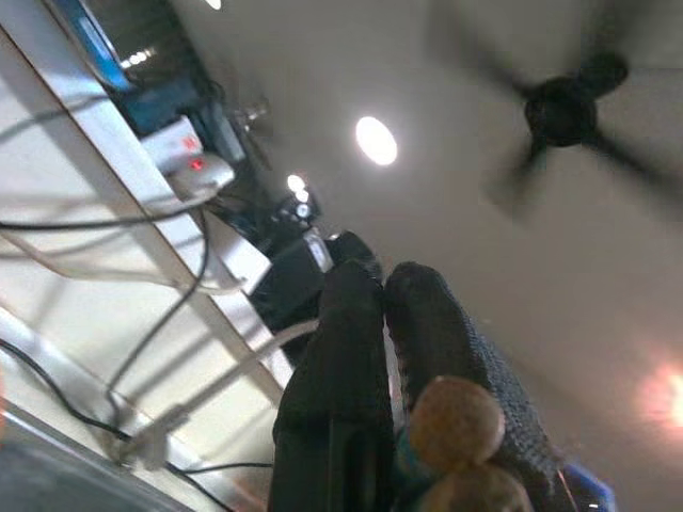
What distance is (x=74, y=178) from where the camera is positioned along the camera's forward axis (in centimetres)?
41.0

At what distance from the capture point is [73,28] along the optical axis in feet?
1.050

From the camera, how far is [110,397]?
471 millimetres

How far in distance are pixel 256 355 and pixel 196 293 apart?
0.111 m

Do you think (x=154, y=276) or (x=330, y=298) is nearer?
(x=330, y=298)

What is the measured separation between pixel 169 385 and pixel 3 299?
0.745 ft

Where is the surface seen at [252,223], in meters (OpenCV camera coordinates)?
(-0.113, -0.043, 0.544)

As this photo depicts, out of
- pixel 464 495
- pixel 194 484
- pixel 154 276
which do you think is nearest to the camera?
pixel 464 495

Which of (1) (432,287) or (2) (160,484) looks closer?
(1) (432,287)

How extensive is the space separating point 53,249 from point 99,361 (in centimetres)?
15.5

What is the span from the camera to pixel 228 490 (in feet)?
2.402

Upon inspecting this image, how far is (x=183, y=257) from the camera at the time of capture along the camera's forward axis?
487 millimetres

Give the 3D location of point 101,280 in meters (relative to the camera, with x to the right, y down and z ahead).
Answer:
(-0.260, 0.024, 0.464)

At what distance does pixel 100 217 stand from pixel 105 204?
0.55 inches

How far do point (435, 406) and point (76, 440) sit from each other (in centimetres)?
53.1

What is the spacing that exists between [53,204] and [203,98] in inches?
7.75

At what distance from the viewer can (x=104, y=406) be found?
0.520 metres

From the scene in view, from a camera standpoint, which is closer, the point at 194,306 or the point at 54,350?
the point at 54,350

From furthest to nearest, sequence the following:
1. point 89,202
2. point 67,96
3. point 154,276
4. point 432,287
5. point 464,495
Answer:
point 154,276 → point 89,202 → point 67,96 → point 432,287 → point 464,495

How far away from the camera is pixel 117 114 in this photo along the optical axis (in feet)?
1.271

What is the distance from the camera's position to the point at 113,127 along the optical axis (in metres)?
0.390

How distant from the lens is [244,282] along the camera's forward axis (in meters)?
0.514

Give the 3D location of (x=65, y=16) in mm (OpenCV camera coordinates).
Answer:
(-204, -178, 315)
